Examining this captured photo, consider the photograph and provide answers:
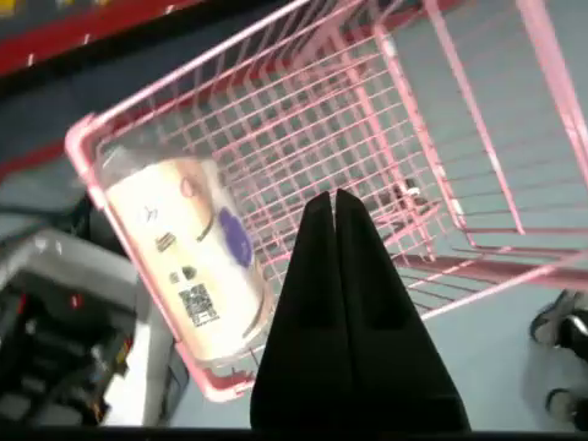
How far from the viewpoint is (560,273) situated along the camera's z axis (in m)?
0.411

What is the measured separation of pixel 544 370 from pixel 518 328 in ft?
0.586

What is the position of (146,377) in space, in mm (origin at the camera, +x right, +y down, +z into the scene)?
(-318, 342, 872)

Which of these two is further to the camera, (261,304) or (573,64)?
(573,64)

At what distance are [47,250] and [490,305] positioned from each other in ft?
3.923

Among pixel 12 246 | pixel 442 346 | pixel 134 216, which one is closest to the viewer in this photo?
pixel 134 216

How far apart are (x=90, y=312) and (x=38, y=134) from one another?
46.1cm

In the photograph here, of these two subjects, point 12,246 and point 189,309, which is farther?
point 12,246

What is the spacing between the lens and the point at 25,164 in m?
0.992

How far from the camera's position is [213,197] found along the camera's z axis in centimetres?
40.9

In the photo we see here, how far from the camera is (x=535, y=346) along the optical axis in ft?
4.141

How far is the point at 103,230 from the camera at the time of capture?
0.993 m

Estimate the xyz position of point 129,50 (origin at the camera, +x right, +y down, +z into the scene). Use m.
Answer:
(-0.389, -0.402, 0.954)

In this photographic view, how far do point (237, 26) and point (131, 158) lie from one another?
0.735 metres

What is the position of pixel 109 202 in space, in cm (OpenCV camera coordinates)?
(-17.1, -1.6, 37.6)

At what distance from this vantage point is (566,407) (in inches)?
47.95

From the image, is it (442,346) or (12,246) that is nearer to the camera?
(12,246)

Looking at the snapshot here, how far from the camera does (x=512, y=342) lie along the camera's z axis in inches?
49.25

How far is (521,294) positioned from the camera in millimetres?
1227

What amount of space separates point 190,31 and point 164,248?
0.780 metres

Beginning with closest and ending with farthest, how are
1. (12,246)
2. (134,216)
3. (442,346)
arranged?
(134,216) → (12,246) → (442,346)

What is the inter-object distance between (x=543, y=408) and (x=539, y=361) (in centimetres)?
17.0

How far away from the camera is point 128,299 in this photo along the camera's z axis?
856 mm
